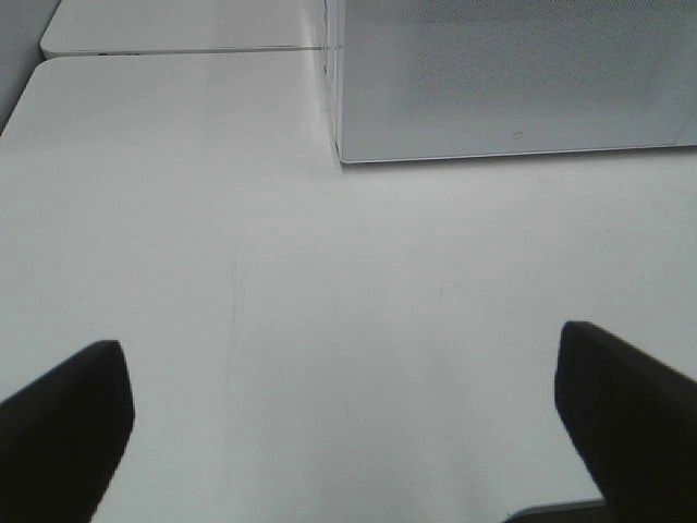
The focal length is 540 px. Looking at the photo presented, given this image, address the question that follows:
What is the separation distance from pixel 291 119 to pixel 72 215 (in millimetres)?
241

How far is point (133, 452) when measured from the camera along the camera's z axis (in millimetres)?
350

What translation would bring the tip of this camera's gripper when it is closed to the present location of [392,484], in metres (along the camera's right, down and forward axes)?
(0.029, 0.122, 0.218)

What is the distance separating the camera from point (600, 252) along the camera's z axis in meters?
0.467

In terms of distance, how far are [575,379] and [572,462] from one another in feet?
0.917

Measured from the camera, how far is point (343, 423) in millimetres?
364

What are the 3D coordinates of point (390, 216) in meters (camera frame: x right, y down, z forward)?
(0.041, -0.020, 0.496)

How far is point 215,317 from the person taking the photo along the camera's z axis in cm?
42.0

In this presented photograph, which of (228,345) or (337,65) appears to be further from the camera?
(337,65)

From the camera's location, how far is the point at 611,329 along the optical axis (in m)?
0.414

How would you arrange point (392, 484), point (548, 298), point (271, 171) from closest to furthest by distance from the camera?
point (392, 484) < point (548, 298) < point (271, 171)

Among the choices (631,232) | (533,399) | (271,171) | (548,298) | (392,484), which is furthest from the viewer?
(271,171)

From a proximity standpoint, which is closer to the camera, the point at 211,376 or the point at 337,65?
the point at 211,376

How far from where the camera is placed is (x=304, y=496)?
333 millimetres

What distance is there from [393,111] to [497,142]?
11.2 centimetres

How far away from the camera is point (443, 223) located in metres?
0.485

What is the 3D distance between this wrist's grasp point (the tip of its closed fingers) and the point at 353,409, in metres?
0.265

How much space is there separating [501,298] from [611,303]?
8.6cm

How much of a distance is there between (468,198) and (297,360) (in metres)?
0.228

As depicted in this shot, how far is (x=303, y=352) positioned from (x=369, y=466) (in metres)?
0.094

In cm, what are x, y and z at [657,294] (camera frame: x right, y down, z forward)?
(25.0, 4.6, 43.7)

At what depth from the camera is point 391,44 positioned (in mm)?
429

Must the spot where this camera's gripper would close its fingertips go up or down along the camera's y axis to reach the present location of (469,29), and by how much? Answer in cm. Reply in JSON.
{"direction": "up", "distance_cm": 19.8}

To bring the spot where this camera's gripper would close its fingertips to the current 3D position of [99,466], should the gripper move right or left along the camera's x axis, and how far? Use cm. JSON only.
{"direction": "left", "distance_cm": 4.8}

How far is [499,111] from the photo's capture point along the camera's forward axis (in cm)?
49.3

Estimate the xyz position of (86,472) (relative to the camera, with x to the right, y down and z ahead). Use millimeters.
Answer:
(-49, 44, 102)

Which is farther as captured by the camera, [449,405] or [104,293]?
[104,293]
